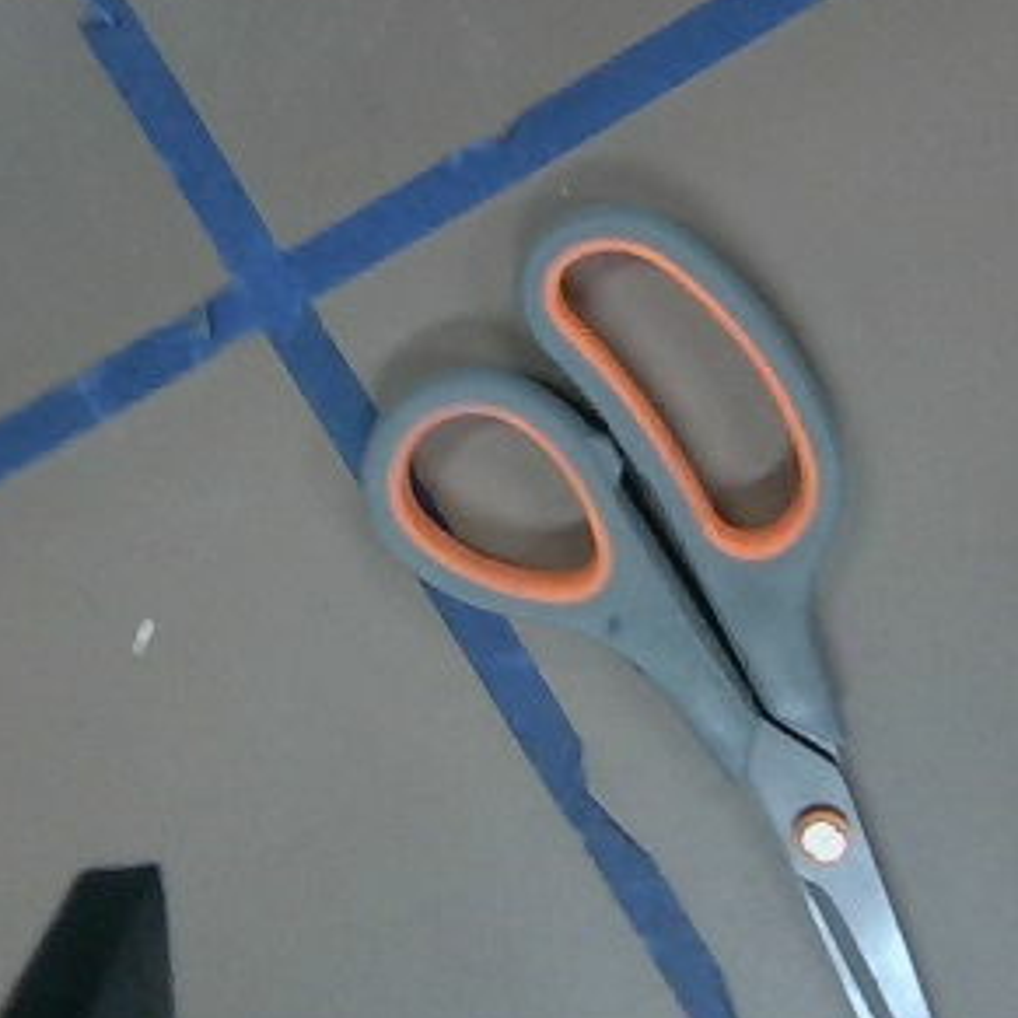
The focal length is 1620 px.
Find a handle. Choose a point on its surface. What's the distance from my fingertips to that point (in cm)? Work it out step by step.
Where the fingertips would meet: at (655, 909), depth ≈ 16.0 cm
Handle: at (753, 571), depth ≈ 27.9 cm
Forward = object depth - fingertip depth = 27.9 - 16.0 = 11.9 cm
Right of the fingertips ≈ 2.5 cm
Down from the fingertips ≈ -1.3 cm
Distance = √(forward² + right² + down²) = √(11.9² + 2.5² + (-1.3)²) = 12.2 cm
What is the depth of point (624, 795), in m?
0.294
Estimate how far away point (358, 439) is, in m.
0.286
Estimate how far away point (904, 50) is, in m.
0.268
